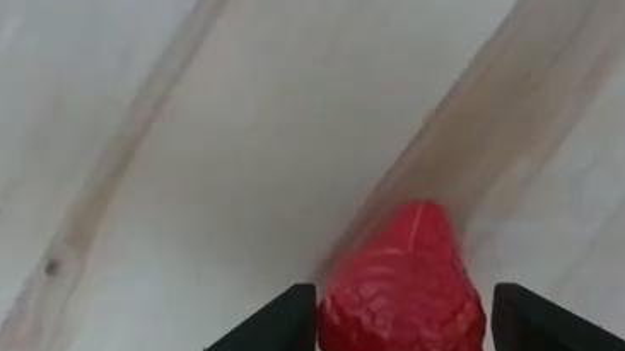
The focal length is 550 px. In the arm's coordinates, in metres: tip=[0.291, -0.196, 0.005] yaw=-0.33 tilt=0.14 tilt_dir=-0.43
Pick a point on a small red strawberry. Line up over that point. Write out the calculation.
Small red strawberry: at (404, 310)
Going straight down, the gripper lands at: (408, 312)
Error right in the image ≈ -0.004 m
Error up in the image ≈ 0.009 m
Image right, in the arm's axes = (cos(yaw), sin(yaw)) = (cos(-0.33), sin(-0.33)) = (0.946, -0.324)
Image up, in the arm's axes = (-sin(yaw), cos(yaw)) = (0.324, 0.946)
Move = error right × image right + error up × image up = -0.004 × (0.946, -0.324) + 0.009 × (0.324, 0.946) = (-0.001, 0.010) m
Target = tip + move = (0.291, -0.196) + (-0.001, 0.010) = (0.290, -0.186) m
Length of the move = √((-0.001)² + 0.010²) = 0.010 m
Already lined up (within 0.02 m)? 0.010 < 0.02, so yes
